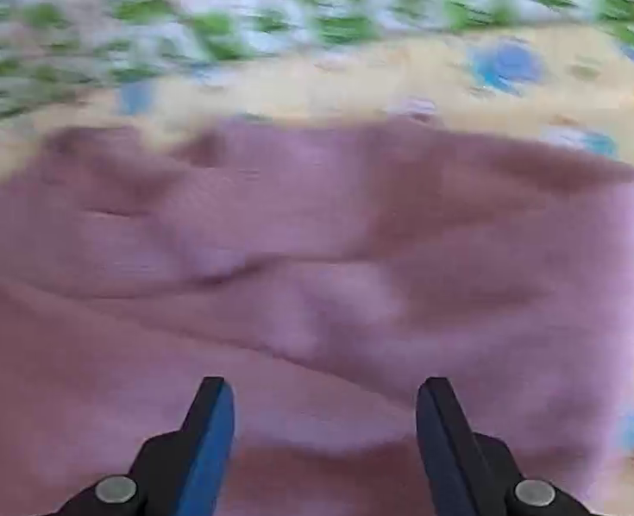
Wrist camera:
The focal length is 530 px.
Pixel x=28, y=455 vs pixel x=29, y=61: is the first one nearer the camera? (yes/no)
yes
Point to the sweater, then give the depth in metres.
x=294, y=273, 0.220 metres
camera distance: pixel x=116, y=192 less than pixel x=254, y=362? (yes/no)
no
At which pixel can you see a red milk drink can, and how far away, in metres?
red milk drink can not found
